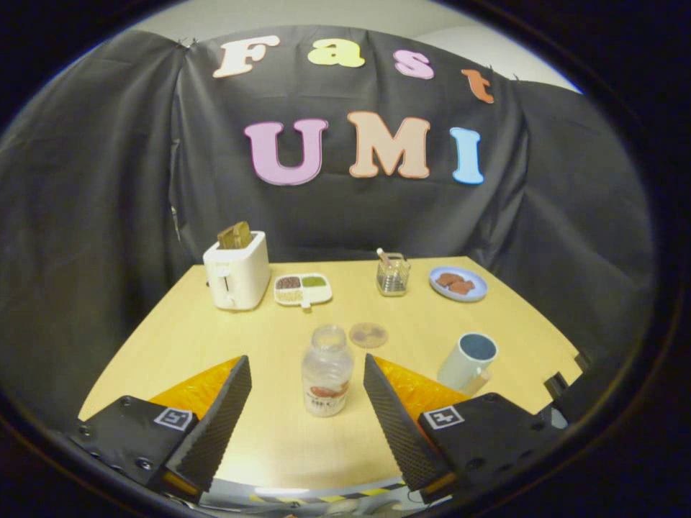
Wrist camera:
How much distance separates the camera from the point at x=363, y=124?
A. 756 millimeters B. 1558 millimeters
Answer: A
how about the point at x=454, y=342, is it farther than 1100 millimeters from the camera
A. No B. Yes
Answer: A
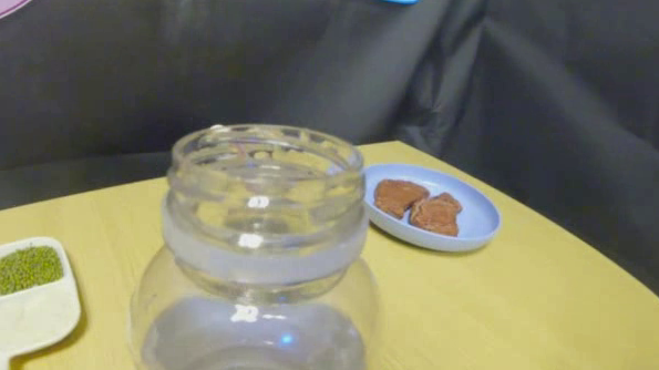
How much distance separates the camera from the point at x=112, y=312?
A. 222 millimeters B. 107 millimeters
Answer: A
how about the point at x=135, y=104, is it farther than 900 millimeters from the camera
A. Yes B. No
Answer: B
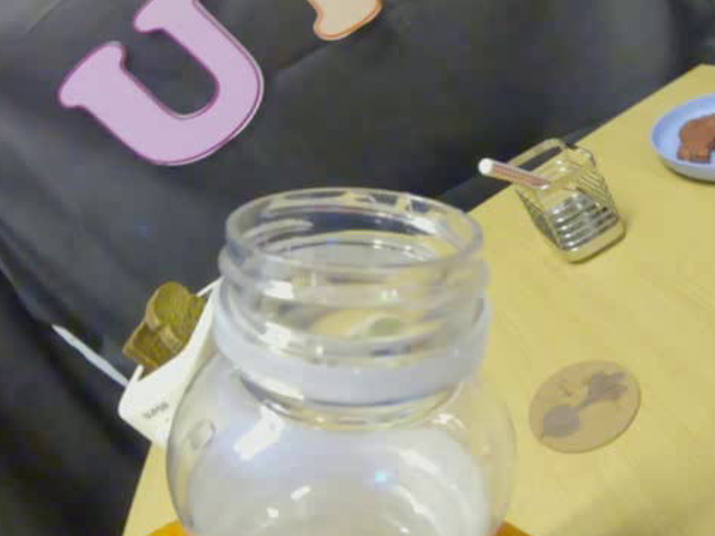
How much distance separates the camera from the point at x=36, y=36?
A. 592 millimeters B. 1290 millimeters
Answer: A
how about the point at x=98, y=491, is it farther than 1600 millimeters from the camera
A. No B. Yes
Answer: A
